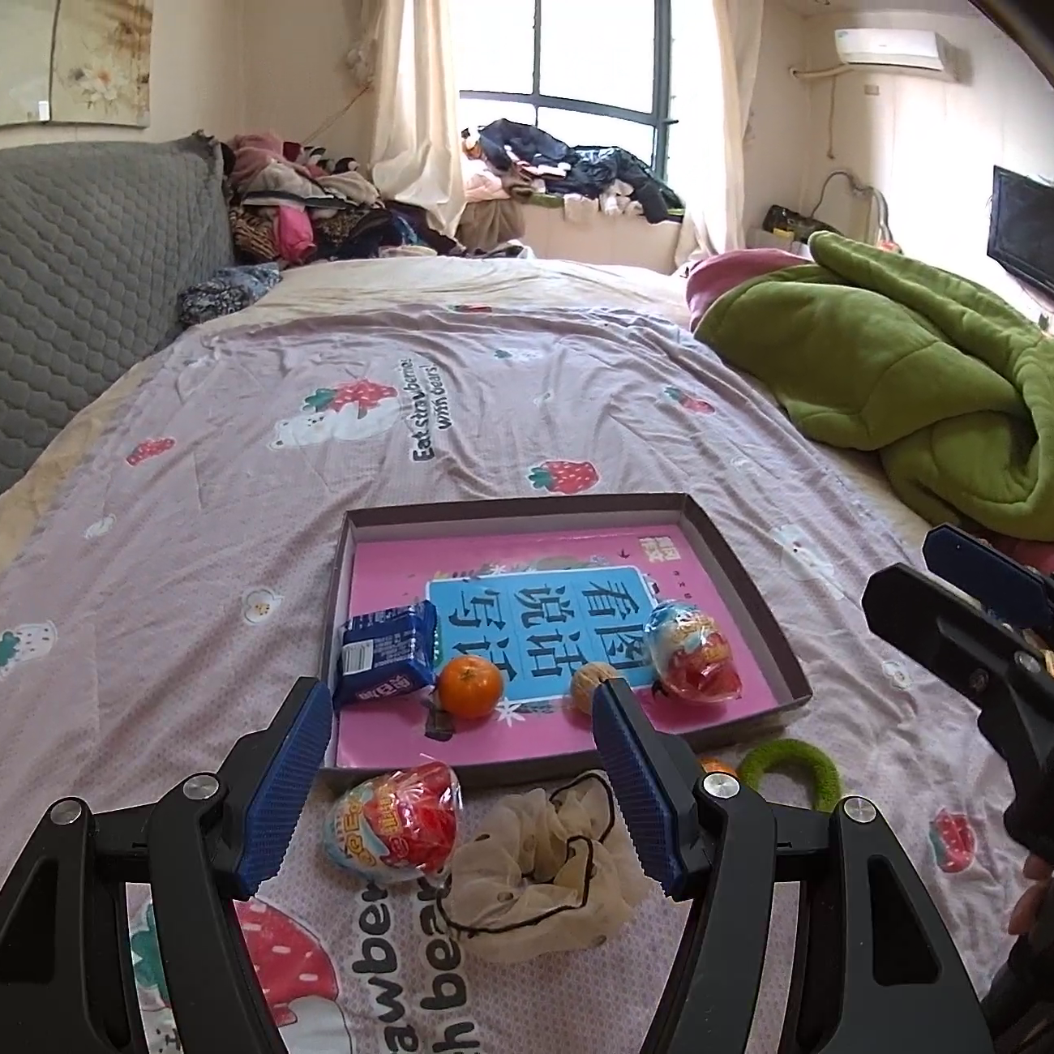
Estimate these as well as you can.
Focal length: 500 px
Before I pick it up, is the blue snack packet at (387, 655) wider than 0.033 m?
yep
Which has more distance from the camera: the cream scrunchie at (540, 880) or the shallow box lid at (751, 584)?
the shallow box lid
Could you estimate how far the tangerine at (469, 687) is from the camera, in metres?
0.288 m
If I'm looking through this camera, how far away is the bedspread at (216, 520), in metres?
0.430 m
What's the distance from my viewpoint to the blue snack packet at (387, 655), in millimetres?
297 mm
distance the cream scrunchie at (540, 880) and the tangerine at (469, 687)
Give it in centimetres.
12.3 cm
